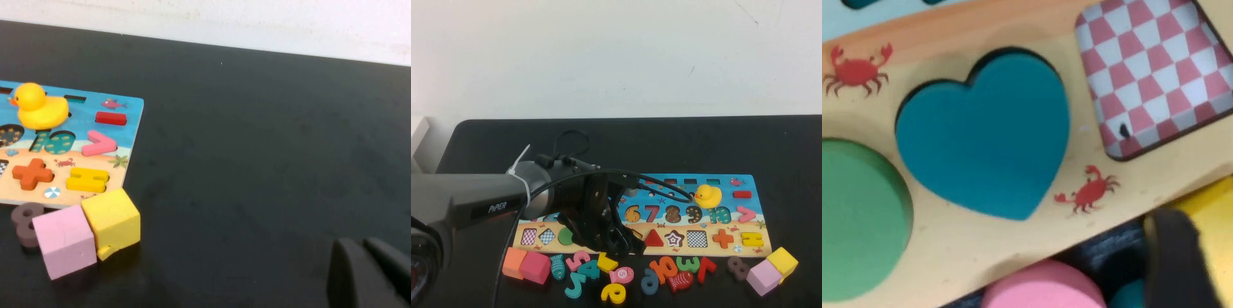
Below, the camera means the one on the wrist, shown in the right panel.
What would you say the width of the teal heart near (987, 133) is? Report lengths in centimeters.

About 3.4 centimeters.

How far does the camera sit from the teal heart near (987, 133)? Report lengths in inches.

About 5.0 inches.

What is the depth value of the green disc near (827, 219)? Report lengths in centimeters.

About 13.0 centimeters.

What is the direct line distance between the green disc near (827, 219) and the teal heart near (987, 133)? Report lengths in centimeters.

About 3.8 centimeters.

